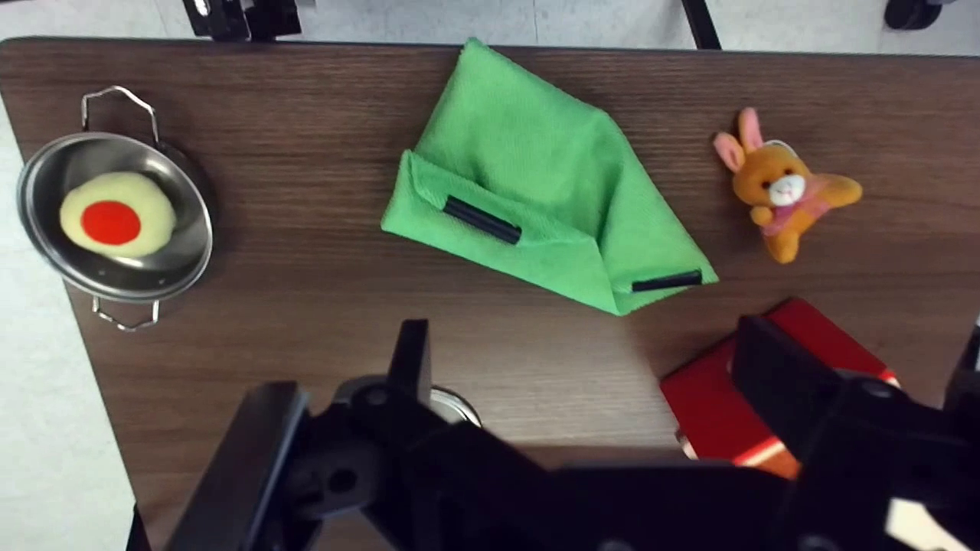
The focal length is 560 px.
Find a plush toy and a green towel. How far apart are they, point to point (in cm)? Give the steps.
Plush toy: pixel (788, 190), depth ≈ 30.1 cm
Green towel: pixel (535, 175), depth ≈ 32.8 cm
Difference across the image ≈ 13.4 cm
Depth difference = 32.8 − 30.1 = 2.7 cm
Distance = √(difference across the image² + depth difference²) = √(13.4² + 2.7²) = 13.7 cm
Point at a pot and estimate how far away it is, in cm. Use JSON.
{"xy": [114, 214], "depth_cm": 32.2}
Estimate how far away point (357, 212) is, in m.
0.349
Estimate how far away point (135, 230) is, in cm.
33.0
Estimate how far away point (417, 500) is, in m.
0.095
